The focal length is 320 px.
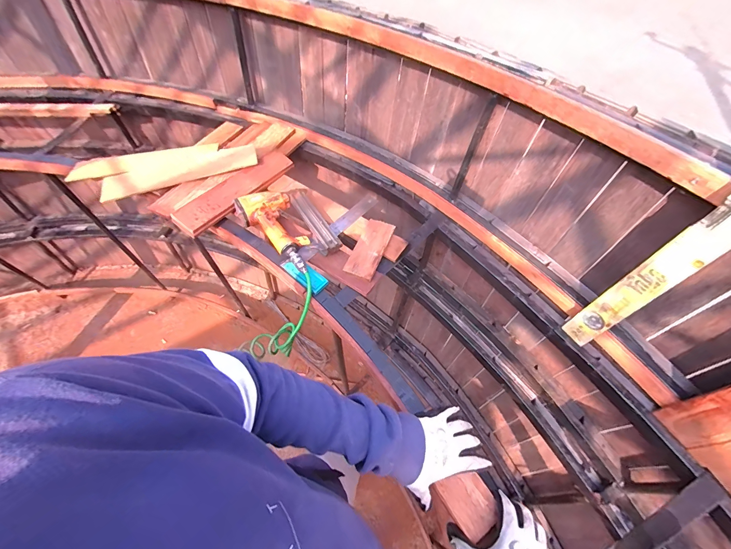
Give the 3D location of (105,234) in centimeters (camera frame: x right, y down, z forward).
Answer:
(-130.8, -20.2, 160.1)

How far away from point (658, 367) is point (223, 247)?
1.486 metres

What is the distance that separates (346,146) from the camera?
0.928 meters

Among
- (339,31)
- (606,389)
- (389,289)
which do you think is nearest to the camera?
(606,389)

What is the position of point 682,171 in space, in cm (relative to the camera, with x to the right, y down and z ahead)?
(43.3, -14.0, 43.5)

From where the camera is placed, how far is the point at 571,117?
0.515 m

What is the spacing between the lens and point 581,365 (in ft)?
2.038

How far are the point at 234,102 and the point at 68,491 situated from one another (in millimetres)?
1147

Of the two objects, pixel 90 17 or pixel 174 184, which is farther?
pixel 90 17

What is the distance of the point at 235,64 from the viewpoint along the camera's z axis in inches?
36.99

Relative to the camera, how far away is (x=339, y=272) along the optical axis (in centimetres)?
69.7

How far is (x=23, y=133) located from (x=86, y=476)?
5.905 feet

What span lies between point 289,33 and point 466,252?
727mm

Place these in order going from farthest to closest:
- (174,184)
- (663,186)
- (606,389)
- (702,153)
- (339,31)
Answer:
(174,184)
(339,31)
(606,389)
(663,186)
(702,153)

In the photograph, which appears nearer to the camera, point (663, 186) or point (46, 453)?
point (46, 453)

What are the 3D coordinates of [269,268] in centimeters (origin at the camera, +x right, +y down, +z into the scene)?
(-21.7, -1.5, 72.2)

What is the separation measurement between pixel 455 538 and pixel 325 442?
0.240 m

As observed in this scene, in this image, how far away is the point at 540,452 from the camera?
2.767 feet

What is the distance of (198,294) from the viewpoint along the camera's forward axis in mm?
1609

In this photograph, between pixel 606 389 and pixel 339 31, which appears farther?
pixel 339 31

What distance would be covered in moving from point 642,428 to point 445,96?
74.2 centimetres

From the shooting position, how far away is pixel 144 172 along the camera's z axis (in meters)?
0.838

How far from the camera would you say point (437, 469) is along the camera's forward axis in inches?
17.18
